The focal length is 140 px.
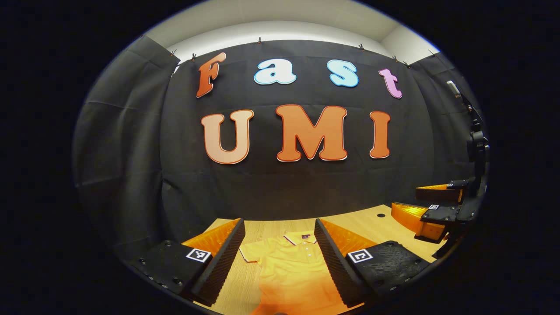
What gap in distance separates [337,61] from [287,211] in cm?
113.6

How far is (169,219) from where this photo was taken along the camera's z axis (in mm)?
570

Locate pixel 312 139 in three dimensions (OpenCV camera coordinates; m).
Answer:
(0.163, -0.122, 0.689)

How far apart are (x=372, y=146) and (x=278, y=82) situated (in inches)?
27.12

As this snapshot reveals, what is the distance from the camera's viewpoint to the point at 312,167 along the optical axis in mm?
725

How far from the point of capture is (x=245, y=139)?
71.9cm

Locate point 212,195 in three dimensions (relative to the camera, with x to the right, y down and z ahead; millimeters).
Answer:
(-412, 242, 765)

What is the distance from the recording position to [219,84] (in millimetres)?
704

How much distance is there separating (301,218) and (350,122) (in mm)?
685

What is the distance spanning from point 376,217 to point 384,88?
95.7 cm

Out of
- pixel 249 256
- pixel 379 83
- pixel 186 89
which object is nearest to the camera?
pixel 249 256

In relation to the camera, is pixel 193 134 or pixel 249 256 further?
pixel 193 134

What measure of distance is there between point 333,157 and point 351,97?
422 mm

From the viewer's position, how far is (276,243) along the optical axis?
0.512 m

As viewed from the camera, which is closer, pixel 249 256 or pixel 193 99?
pixel 249 256

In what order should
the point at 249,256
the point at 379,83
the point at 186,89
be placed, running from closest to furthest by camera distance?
the point at 249,256 < the point at 379,83 < the point at 186,89

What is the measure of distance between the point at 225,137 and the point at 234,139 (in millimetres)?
60

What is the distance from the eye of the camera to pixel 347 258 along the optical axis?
0.064m

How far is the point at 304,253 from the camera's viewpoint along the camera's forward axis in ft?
1.395

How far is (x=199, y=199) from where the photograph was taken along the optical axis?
72.5 centimetres

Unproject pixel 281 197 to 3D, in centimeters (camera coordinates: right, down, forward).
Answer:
(0.8, 23.0, 75.3)

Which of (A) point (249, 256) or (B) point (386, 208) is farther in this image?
(B) point (386, 208)

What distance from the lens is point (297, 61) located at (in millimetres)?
660
